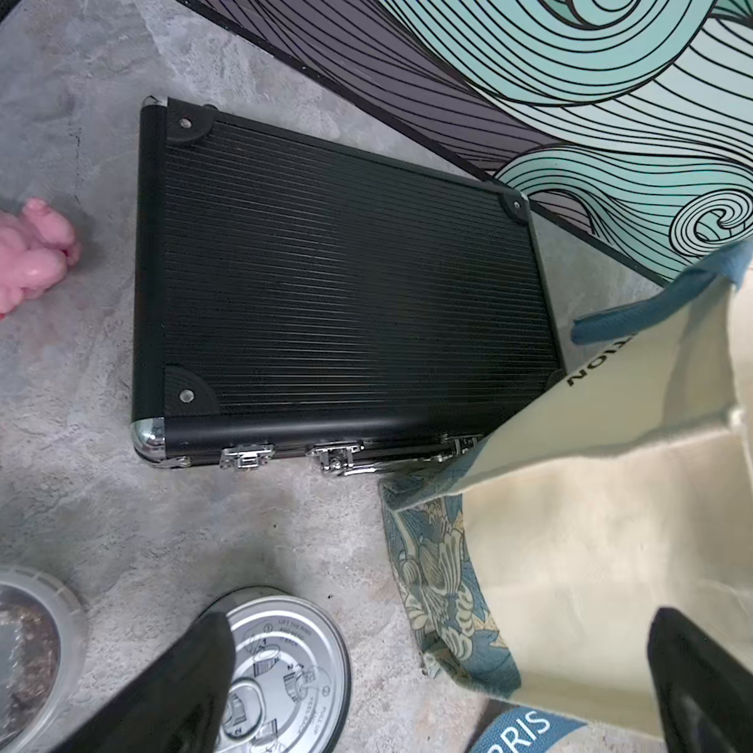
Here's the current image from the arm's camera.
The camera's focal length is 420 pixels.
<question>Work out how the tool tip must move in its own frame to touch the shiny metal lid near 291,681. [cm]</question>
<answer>Left by 6.4 cm, down by 10.1 cm and forward by 4.6 cm</answer>
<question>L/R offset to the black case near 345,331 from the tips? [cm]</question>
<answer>Left by 5.9 cm</answer>
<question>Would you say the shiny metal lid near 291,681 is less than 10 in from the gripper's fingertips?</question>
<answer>Yes</answer>
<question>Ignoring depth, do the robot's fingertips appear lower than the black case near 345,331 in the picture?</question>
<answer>Yes</answer>
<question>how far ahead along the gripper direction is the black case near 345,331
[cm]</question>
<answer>18.6 cm</answer>
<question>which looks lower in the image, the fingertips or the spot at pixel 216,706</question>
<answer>The spot at pixel 216,706</answer>
